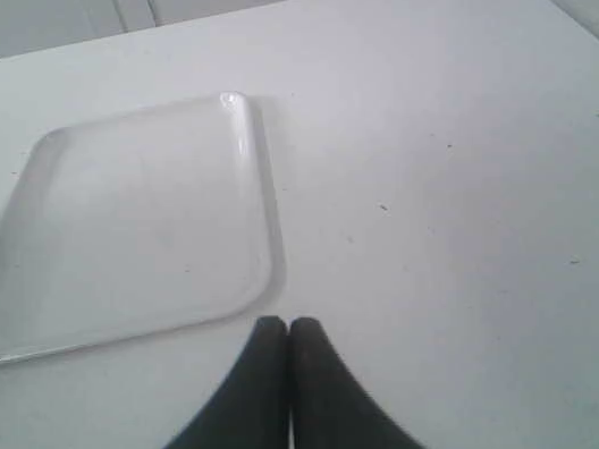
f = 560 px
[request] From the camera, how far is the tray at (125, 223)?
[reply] around 37.6 centimetres
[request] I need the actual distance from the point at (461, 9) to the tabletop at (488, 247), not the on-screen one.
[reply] around 31.8 centimetres
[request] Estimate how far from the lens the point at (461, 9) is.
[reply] around 53.8 centimetres
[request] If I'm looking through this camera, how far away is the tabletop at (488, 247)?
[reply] around 31.3 centimetres
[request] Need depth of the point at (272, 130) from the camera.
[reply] around 42.9 centimetres
